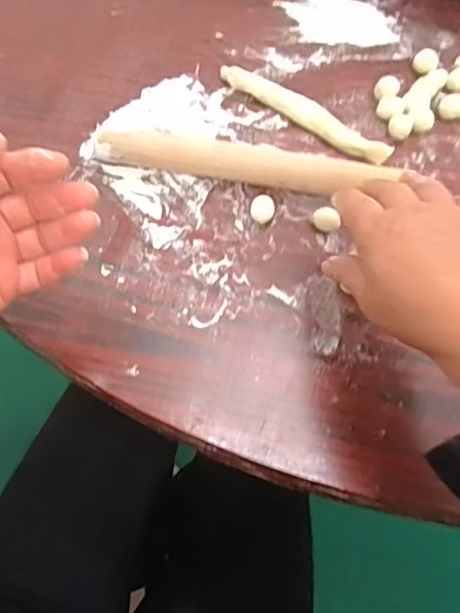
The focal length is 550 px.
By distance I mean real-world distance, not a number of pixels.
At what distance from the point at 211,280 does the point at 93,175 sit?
14.8 centimetres

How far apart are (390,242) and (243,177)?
0.614ft

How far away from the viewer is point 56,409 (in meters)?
0.52

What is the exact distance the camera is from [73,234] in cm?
31.4

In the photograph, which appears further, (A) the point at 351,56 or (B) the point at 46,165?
(A) the point at 351,56

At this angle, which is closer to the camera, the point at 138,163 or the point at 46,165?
the point at 46,165

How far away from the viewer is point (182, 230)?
0.44 m

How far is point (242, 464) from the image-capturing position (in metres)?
0.34

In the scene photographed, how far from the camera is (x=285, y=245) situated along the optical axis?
0.44 metres

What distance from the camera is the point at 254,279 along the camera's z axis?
418 mm

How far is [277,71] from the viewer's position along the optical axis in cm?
56.2

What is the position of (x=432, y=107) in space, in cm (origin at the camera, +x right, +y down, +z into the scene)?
(18.0, -17.8, 53.8)

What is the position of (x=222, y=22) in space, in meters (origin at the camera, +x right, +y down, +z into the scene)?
(-0.012, -0.294, 0.603)

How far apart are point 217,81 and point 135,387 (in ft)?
1.09

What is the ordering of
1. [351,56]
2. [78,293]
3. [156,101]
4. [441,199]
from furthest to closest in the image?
1. [351,56]
2. [156,101]
3. [78,293]
4. [441,199]

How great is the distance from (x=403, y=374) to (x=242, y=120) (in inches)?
10.84

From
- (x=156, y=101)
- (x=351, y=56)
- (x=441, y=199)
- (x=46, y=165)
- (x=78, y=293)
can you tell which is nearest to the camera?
(x=46, y=165)

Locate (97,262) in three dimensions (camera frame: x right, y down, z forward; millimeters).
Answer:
(-102, -33, 414)

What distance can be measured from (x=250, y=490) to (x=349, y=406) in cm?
27.8

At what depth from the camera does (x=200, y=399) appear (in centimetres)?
36.0

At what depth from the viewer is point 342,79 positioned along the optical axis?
0.57 meters

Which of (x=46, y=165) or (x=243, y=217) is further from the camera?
(x=243, y=217)

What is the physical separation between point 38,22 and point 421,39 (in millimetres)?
399
